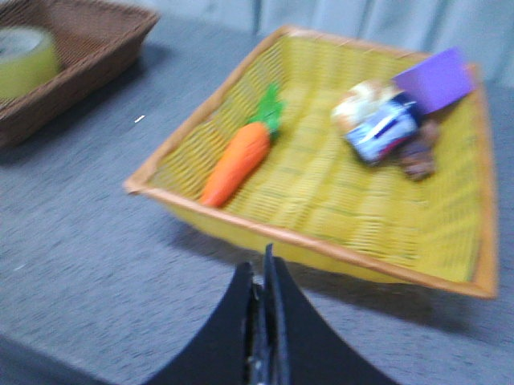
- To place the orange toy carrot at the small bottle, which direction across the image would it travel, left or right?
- Right.
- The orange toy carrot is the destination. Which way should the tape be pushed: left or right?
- Right.
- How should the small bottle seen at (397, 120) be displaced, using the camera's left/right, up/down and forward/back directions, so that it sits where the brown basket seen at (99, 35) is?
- 41.3 cm to the left, then 18.0 cm up, then 24.2 cm forward.
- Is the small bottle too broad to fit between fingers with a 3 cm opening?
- Yes.
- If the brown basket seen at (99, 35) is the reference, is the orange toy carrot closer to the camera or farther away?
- Closer.
